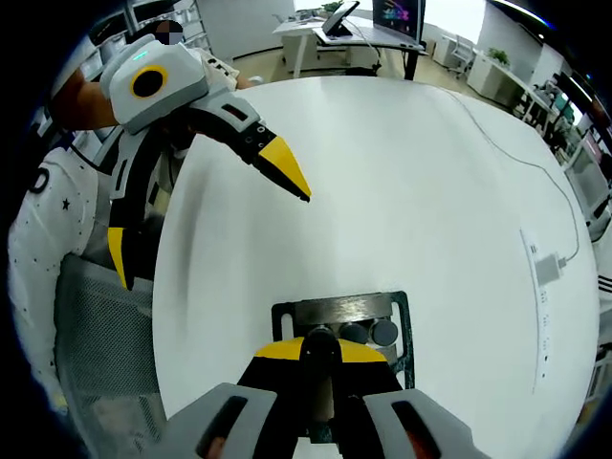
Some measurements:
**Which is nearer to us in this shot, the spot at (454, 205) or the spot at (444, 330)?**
the spot at (444, 330)

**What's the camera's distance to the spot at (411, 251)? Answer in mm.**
211mm

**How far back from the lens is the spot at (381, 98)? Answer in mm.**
326mm

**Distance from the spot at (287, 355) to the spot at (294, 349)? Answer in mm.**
7mm

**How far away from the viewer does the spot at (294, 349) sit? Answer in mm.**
88mm

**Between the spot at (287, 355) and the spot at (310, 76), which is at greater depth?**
the spot at (310, 76)

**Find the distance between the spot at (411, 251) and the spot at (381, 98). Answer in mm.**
331mm

